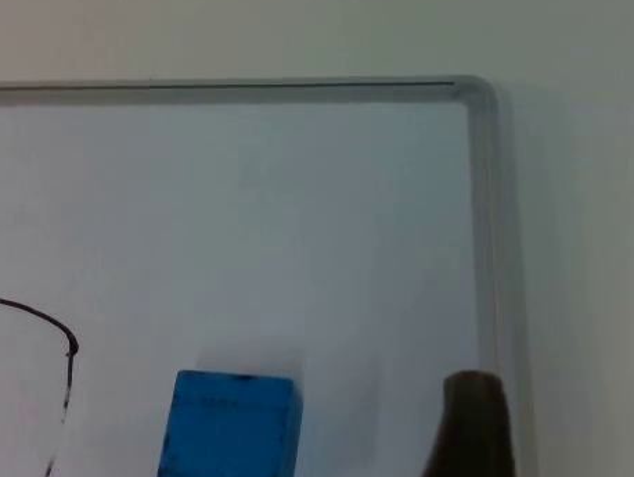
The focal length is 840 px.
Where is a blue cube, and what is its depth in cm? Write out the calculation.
Position in the image: (230, 436)
Edges: (165, 433), (298, 446)
Span in pixels = √((298 - 165)² + (446 - 433)²) = 134 px
True span ≈ 6.0 cm
Depth = focal length × true span / span in pixels = 840 × 6.0 / 134 = 37.6 cm
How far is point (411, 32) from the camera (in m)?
0.513
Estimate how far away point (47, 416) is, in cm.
40.9
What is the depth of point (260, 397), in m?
0.360
